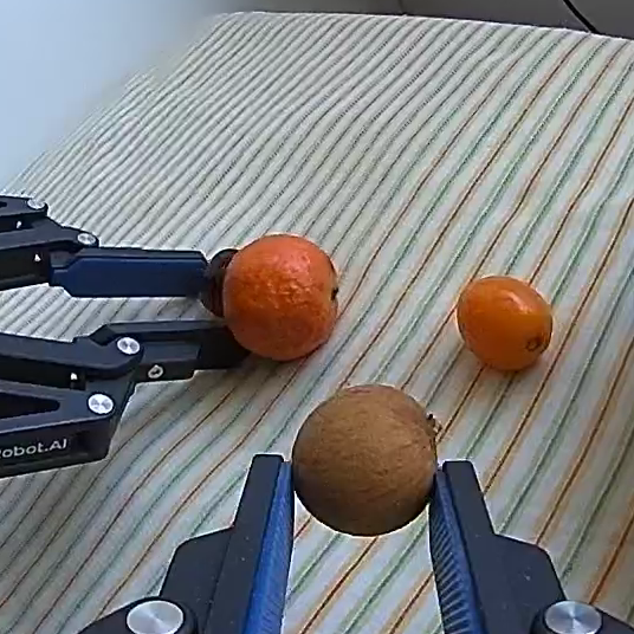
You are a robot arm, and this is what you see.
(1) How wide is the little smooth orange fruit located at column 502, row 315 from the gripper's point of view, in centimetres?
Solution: Approx. 2.6 cm
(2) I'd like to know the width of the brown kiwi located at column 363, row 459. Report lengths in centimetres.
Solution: Approx. 2.4 cm
